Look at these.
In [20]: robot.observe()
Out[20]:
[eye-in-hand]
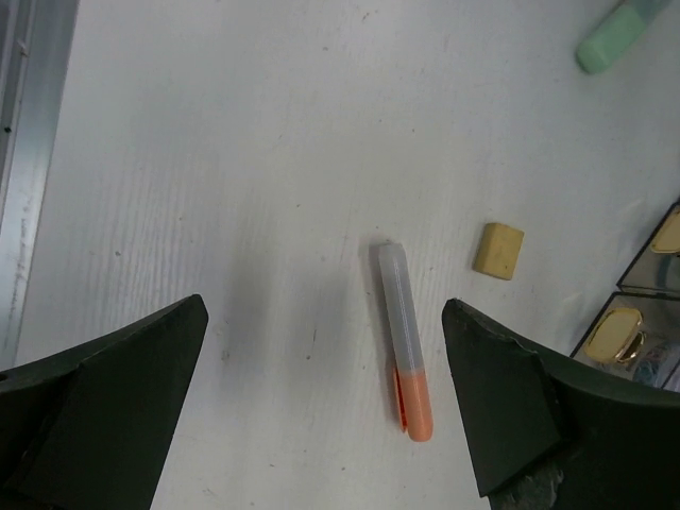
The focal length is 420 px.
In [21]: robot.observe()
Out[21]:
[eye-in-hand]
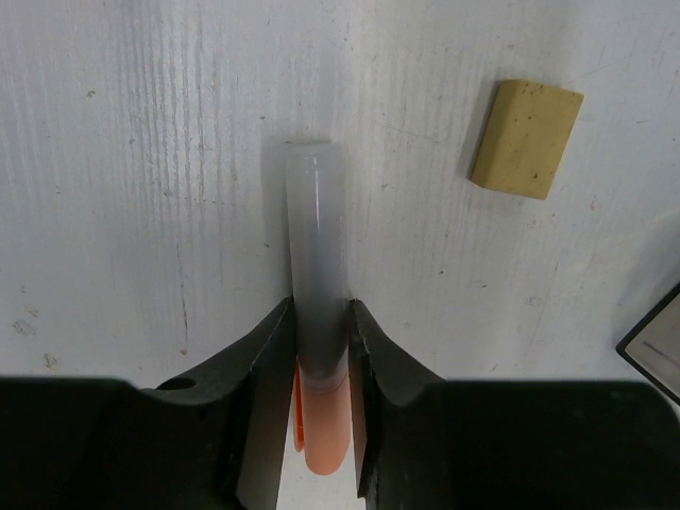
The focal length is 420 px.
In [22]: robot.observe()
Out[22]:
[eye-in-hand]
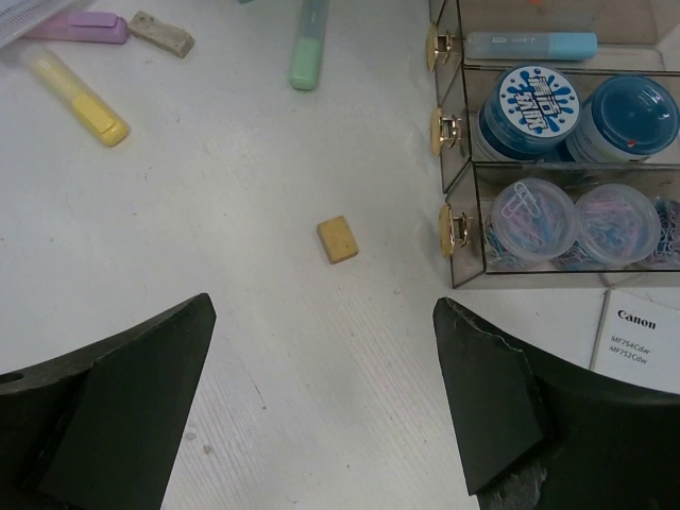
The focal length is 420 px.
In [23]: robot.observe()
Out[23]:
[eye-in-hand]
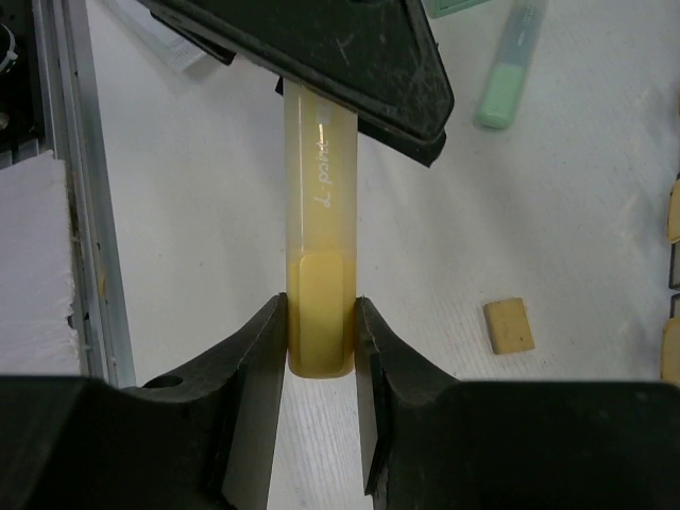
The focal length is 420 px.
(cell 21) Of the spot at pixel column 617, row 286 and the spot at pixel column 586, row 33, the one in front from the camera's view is the spot at pixel column 586, row 33.
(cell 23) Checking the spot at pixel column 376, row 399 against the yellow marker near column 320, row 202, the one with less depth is the spot at pixel column 376, row 399.
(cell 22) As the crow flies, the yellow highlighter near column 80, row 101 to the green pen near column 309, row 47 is 19.6 centimeters.
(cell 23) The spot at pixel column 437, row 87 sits 10.2 centimeters from the camera.
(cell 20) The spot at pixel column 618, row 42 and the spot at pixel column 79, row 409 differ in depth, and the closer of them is the spot at pixel column 79, row 409.
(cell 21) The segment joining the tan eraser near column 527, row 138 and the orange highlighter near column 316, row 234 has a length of 6.9 centimeters.
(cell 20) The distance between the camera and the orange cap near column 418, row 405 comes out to 24.2 centimeters.
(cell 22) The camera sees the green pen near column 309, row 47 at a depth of 36.2 centimeters.
